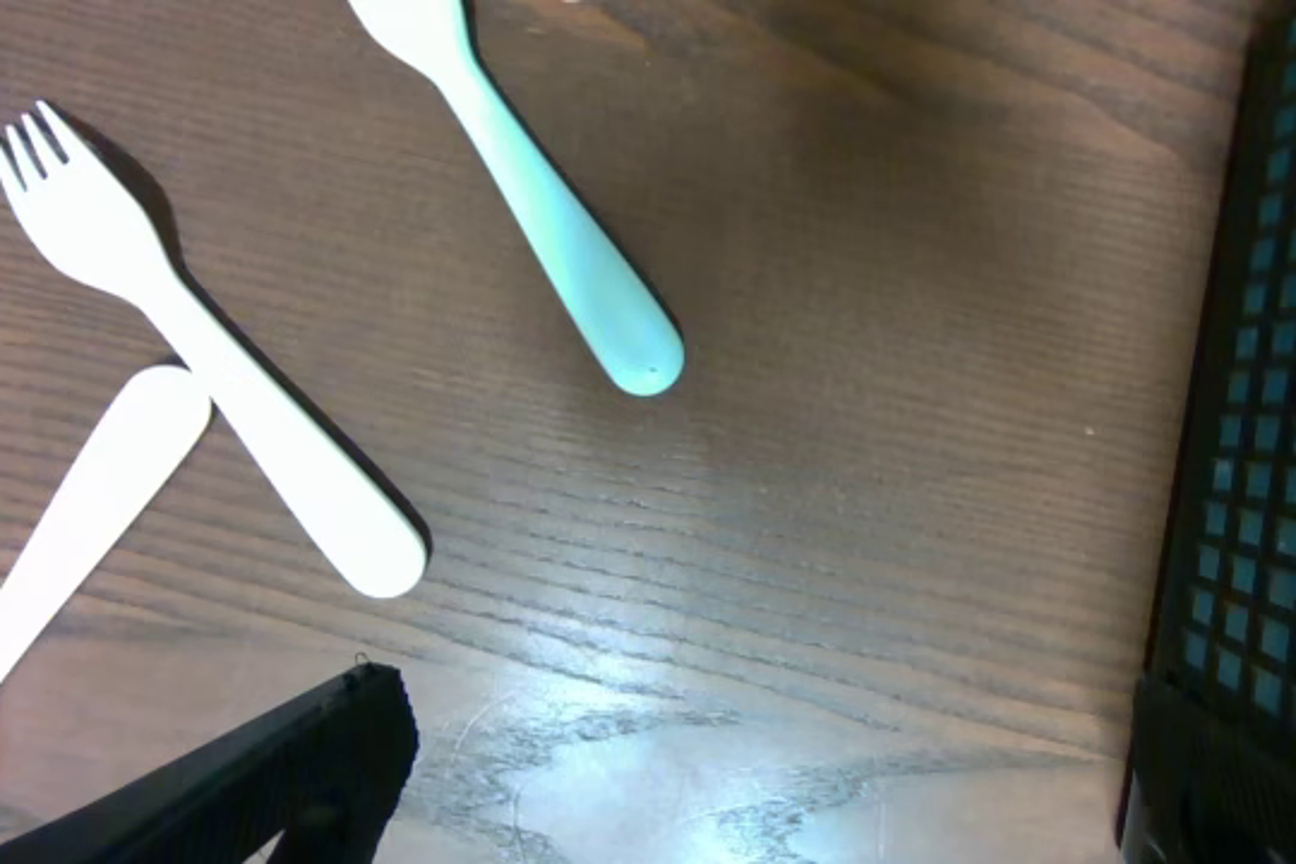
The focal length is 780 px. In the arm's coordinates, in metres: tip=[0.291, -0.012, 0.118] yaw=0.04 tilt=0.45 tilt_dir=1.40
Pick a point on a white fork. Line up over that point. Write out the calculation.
White fork: pixel (78, 212)
Where the gripper would land: (716, 542)
Gap right in the picture ≈ -0.168 m
Gap up in the picture ≈ 0.089 m
Picture right, in the arm's axes = (cos(yaw), sin(yaw)) = (cos(0.04), sin(0.04)) = (0.999, 0.040)
Picture up, in the arm's axes = (-sin(yaw), cos(yaw)) = (-0.040, 0.999)
Move = gap right × picture right + gap up × picture up = -0.168 × (0.999, 0.040) + 0.089 × (-0.040, 0.999) = (-0.171, 0.082) m
Goal = tip + move = (0.291, -0.012) + (-0.171, 0.082) = (0.120, 0.070) m
Distance to move = √((-0.171)² + 0.082²) = 0.190 m
Lined up already (within 0.02 m)? 0.190 ≥ 0.02, so no
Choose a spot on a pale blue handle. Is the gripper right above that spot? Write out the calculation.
Pale blue handle: pixel (618, 313)
Where the gripper would land: (716, 542)
Gap right in the picture ≈ -0.028 m
Gap up in the picture ≈ 0.065 m
Picture right, in the arm's axes = (cos(yaw), sin(yaw)) = (cos(0.04), sin(0.04)) = (0.999, 0.040)
Picture up, in the arm's axes = (-sin(yaw), cos(yaw)) = (-0.040, 0.999)
Move = gap right × picture right + gap up × picture up = -0.028 × (0.999, 0.040) + 0.065 × (-0.040, 0.999) = (-0.031, 0.064) m
Goal = tip + move = (0.291, -0.012) + (-0.031, 0.064) = (0.260, 0.052) m
Distance to move = √((-0.031)² + 0.064²) = 0.071 m
Lined up (within 0.02 m)? 0.071 ≥ 0.02, so no
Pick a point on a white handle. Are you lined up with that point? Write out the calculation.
White handle: pixel (152, 423)
Where the gripper would land: (716, 542)
Gap right in the picture ≈ -0.154 m
Gap up in the picture ≈ 0.034 m
Picture right, in the arm's axes = (cos(yaw), sin(yaw)) = (cos(0.04), sin(0.04)) = (0.999, 0.040)
Picture up, in the arm's axes = (-sin(yaw), cos(yaw)) = (-0.040, 0.999)
Move = gap right × picture right + gap up × picture up = -0.154 × (0.999, 0.040) + 0.034 × (-0.040, 0.999) = (-0.155, 0.028) m
Goal = tip + move = (0.291, -0.012) + (-0.155, 0.028) = (0.136, 0.016) m
Distance to move = √((-0.155)² + 0.028²) = 0.158 m
Lined up (within 0.02 m)? 0.158 ≥ 0.02, so no
